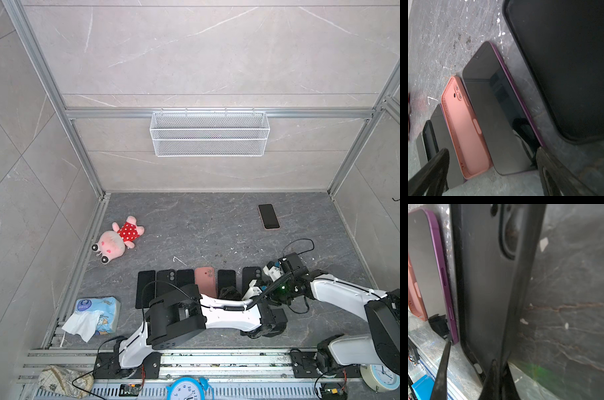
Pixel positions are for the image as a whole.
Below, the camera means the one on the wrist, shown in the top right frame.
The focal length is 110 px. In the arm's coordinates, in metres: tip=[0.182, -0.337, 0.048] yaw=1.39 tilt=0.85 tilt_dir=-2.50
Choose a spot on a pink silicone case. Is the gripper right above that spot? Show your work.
Pink silicone case: at (465, 122)
Going straight down, the gripper lands at: (515, 142)
Gap right in the image ≈ -0.098 m
Gap up in the image ≈ 0.011 m
Image right, in the arm's axes = (cos(yaw), sin(yaw)) = (cos(1.39), sin(1.39)) = (0.180, 0.984)
Image up, in the arm's axes = (-sin(yaw), cos(yaw)) = (-0.984, 0.180)
Move = gap right × image right + gap up × image up = -0.098 × (0.180, 0.984) + 0.011 × (-0.984, 0.180) = (-0.028, -0.094) m
Goal = tip + move = (0.182, -0.337) + (-0.028, -0.094) = (0.154, -0.431) m
Length of the move = √((-0.028)² + (-0.094)²) = 0.098 m
Lined up (within 0.02 m)? 0.098 ≥ 0.02, so no
